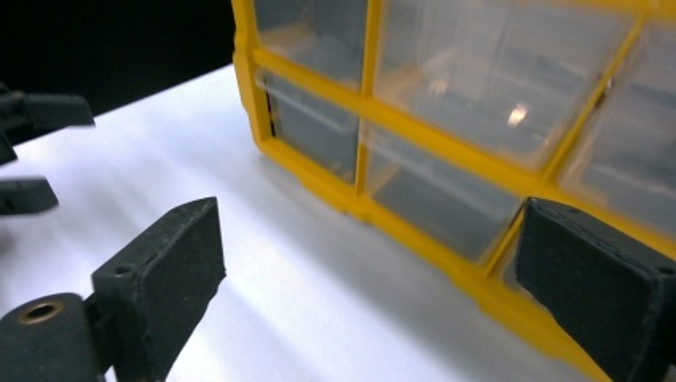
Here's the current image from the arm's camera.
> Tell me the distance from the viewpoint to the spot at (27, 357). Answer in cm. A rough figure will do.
About 5 cm.
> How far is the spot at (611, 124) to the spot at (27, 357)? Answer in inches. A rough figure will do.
Just about 8 in.
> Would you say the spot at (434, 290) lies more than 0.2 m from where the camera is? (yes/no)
yes
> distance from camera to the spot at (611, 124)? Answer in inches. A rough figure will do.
Maybe 6 in.
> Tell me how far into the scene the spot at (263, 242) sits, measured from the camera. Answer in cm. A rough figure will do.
The spot at (263, 242) sits about 30 cm away.
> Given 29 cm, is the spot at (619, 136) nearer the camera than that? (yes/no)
yes
